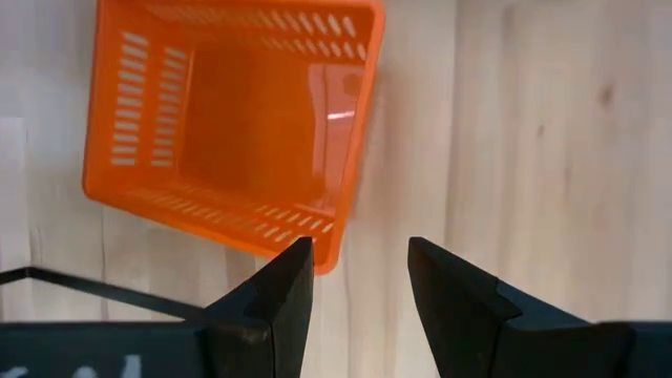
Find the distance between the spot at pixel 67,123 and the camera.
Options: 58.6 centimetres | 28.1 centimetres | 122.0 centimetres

28.1 centimetres

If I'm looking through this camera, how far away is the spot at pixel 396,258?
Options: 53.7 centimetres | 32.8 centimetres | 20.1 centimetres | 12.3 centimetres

20.1 centimetres

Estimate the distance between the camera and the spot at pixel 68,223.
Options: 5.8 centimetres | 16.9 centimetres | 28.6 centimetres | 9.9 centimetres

28.6 centimetres

